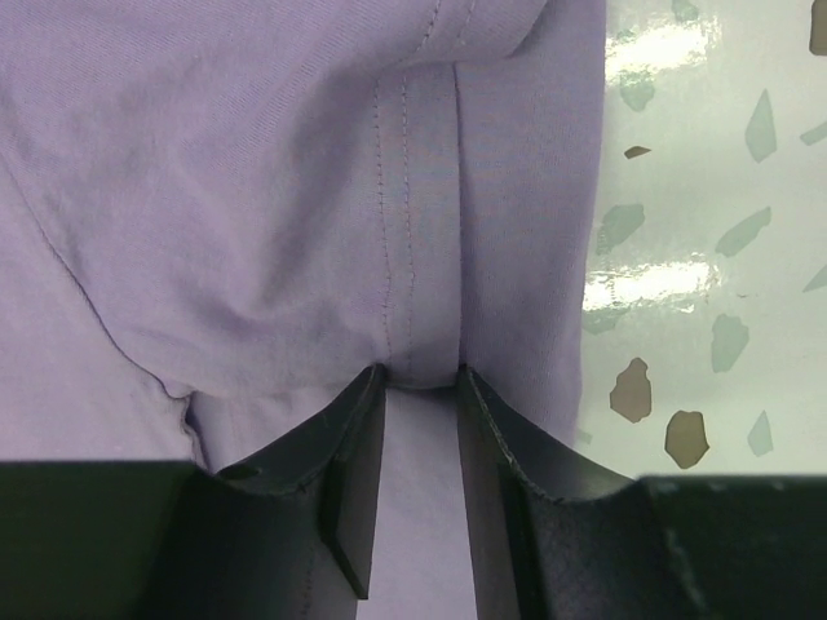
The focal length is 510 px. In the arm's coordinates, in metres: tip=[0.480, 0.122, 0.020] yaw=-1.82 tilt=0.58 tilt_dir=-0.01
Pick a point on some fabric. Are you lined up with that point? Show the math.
Fabric: at (265, 199)
Spot straight below the gripper: (420, 376)
Offset right in the picture ≈ -0.041 m
Offset up in the picture ≈ 0.051 m
Picture right, in the arm's axes = (cos(yaw), sin(yaw)) = (cos(-1.82), sin(-1.82)) = (-0.247, -0.969)
Picture up, in the arm's axes = (-sin(yaw), cos(yaw)) = (0.969, -0.247)
Move = offset right × picture right + offset up × picture up = -0.041 × (-0.247, -0.969) + 0.051 × (0.969, -0.247) = (0.060, 0.027) m
Goal = tip + move = (0.480, 0.122) + (0.060, 0.027) = (0.540, 0.149) m
Length of the move = √(0.060² + 0.027²) = 0.066 m
Lined up (within 0.02 m)? 0.066 ≥ 0.02, so no
